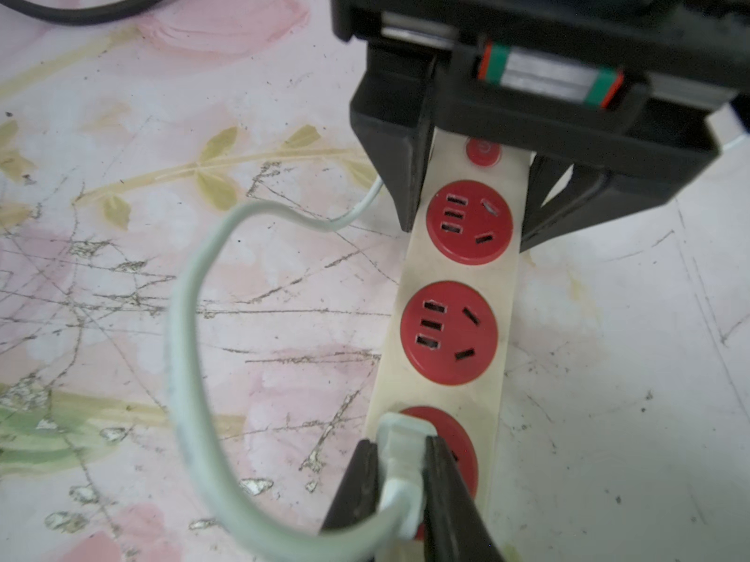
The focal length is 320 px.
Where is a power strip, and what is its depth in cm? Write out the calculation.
Position in the image: (458, 273)
Edges: (395, 300), (510, 325)
Size in pixels = sqrt((510 - 395)**2 + (325 - 300)**2) = 118 px
Physical size ~ 4.7 cm
Depth = focal length * physical size / size in pixels = 320 * 4.7 / 118 = 12.7 cm
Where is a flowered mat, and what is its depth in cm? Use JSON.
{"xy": [97, 301], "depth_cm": 15.4}
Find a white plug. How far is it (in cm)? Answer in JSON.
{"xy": [402, 435], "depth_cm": 9.3}
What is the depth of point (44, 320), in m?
0.15
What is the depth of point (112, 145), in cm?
18.1
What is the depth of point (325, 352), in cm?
15.0
